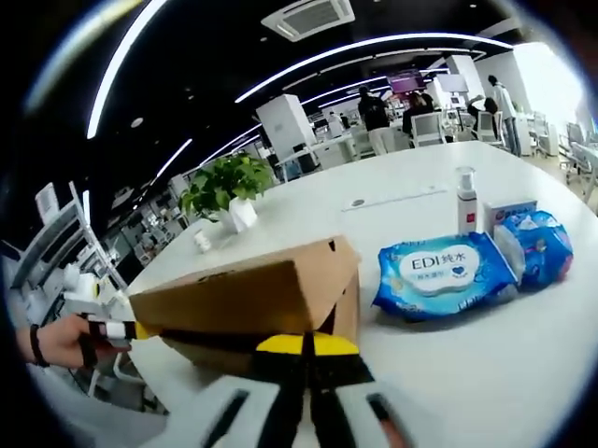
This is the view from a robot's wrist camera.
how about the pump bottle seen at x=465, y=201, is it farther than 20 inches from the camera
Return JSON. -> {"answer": false}
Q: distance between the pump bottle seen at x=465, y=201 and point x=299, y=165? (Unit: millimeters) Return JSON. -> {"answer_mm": 4192}
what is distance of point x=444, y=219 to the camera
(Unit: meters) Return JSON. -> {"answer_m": 0.311}
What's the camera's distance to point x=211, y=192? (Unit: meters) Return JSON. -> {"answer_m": 0.610}
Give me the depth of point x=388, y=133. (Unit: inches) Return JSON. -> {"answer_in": 89.0}
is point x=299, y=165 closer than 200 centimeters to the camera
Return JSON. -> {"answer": false}
